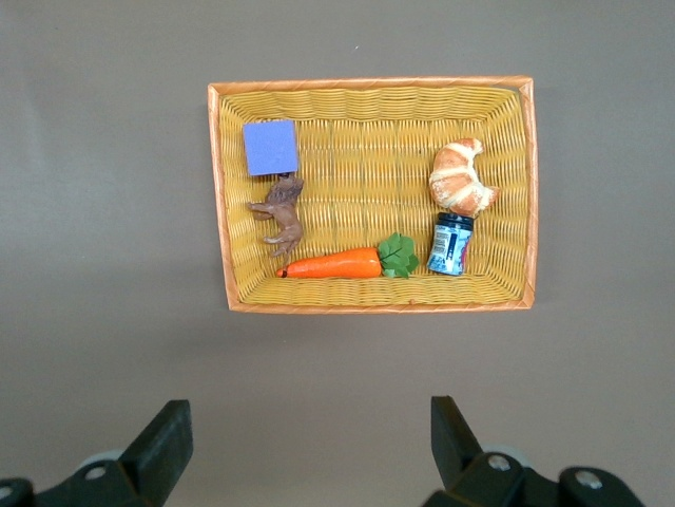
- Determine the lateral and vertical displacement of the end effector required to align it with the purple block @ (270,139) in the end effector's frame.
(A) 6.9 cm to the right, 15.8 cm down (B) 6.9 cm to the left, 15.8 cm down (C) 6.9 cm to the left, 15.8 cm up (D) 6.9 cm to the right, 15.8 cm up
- C
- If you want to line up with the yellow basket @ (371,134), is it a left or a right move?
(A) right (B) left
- A
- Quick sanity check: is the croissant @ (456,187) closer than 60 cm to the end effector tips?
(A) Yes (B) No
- A
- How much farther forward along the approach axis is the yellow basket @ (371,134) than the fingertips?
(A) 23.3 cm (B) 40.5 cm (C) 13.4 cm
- B
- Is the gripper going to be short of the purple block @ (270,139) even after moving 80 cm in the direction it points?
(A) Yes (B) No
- B
